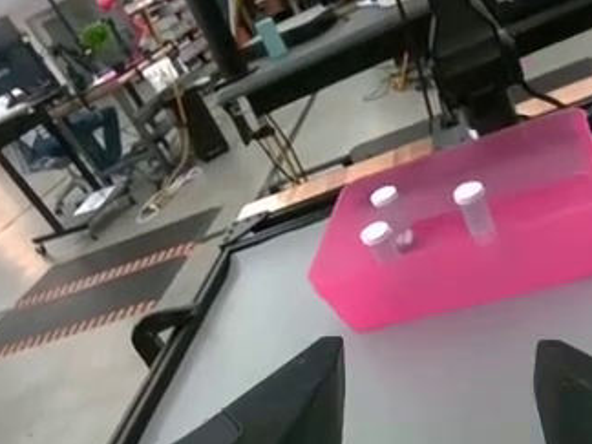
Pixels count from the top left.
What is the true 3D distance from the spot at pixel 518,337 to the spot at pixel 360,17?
0.69 meters.
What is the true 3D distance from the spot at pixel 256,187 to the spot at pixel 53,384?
1.55 meters.
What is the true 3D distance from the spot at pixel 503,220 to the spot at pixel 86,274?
3.52 meters.
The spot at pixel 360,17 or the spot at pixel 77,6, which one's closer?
The spot at pixel 360,17.
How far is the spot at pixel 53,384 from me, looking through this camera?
2.73 meters.
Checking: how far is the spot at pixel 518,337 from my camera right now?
0.41 meters.
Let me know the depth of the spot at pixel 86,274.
3.74 meters.
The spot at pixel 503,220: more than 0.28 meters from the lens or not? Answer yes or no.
Yes.
